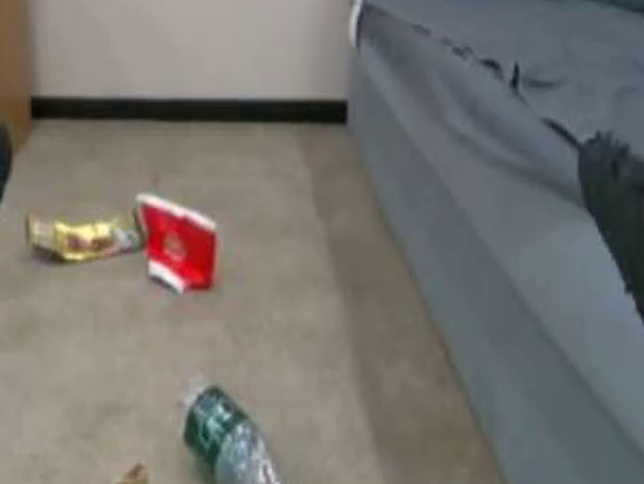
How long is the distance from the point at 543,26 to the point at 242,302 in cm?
58.2

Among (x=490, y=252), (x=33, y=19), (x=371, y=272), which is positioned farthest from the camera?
(x=33, y=19)

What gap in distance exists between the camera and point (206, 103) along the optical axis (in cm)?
181.6

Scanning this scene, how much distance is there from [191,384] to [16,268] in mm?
411

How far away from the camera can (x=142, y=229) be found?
1.222 metres

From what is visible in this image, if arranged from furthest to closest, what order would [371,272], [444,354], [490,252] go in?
[371,272]
[444,354]
[490,252]

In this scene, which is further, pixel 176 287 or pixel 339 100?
pixel 339 100

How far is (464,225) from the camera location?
86.7 centimetres

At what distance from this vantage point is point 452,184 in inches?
35.08

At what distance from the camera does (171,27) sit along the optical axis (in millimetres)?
1753

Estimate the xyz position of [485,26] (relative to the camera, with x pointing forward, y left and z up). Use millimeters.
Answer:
(1129, -257, 260)

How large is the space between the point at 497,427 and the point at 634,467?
0.842 ft

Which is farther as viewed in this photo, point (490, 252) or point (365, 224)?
point (365, 224)

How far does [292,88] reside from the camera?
1.838m

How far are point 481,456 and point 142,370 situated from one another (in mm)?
429

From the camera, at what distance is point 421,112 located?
102.1 centimetres

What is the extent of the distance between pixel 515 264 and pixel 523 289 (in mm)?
22

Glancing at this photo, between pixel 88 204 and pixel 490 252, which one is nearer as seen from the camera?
pixel 490 252

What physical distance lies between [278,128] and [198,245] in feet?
2.468

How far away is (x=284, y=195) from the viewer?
4.738ft

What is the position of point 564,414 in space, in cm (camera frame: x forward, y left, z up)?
(64.7, -20.7, -11.0)

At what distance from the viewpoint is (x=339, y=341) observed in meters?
1.016

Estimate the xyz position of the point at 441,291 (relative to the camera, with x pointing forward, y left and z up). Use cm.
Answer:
(97.0, -15.6, -4.7)
